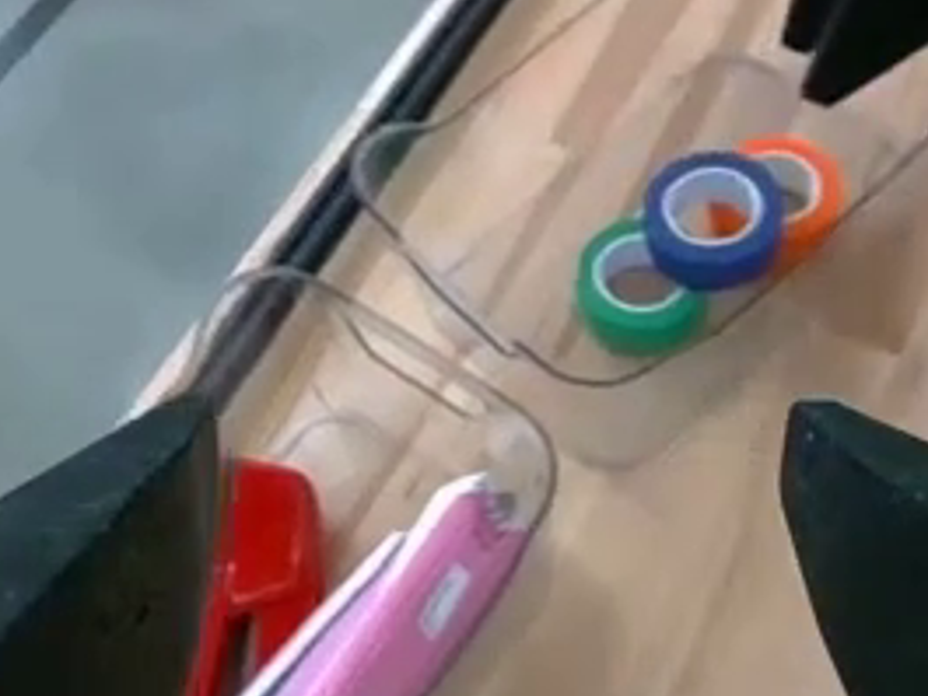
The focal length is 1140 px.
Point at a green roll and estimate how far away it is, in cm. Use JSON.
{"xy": [642, 330], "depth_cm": 51.2}
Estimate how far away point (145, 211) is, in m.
1.807
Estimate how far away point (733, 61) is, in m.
0.617
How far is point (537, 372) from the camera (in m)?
0.540
